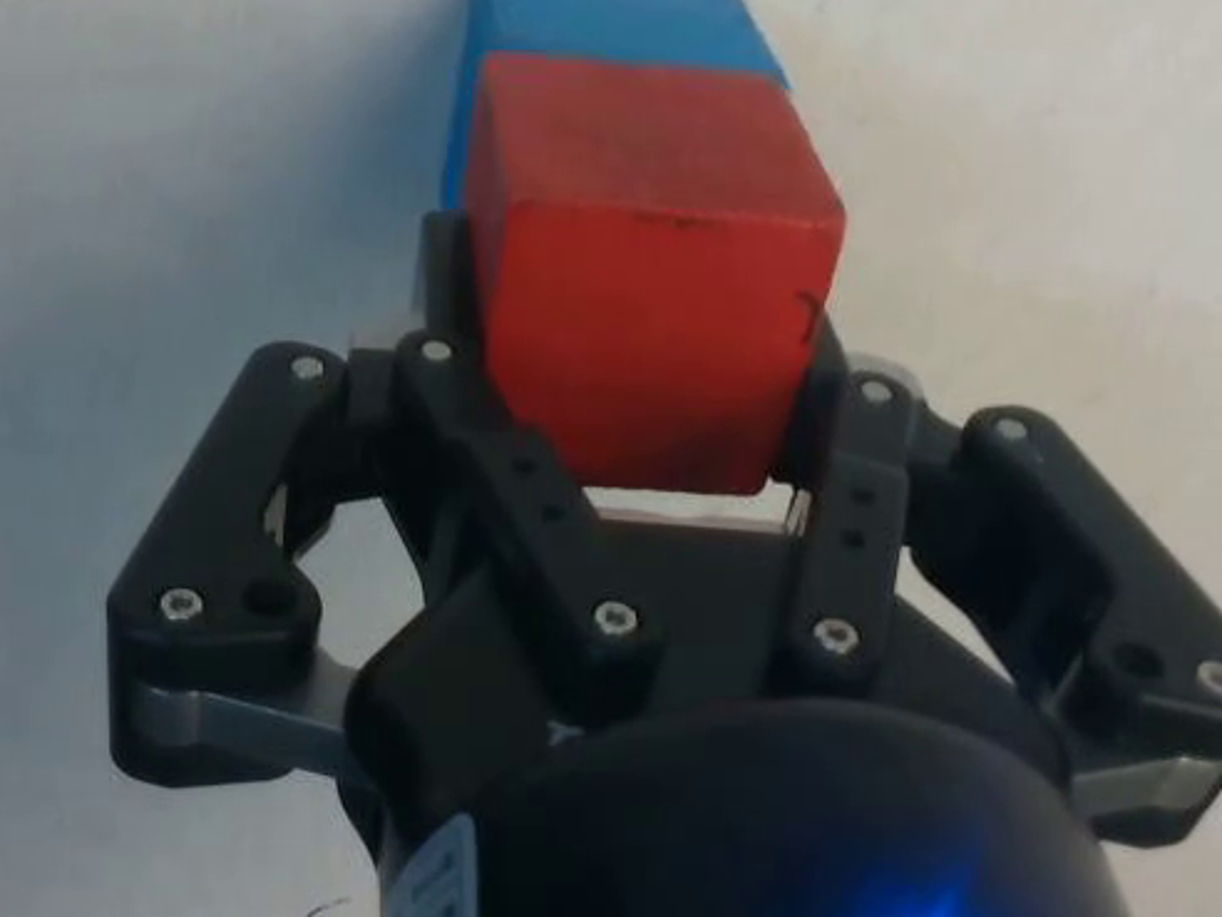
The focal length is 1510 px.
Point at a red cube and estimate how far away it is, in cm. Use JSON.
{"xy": [656, 207], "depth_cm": 17.9}
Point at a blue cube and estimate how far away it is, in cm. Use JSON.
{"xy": [535, 3], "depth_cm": 26.6}
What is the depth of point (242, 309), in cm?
33.1
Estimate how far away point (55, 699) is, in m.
0.399
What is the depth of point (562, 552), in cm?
14.6
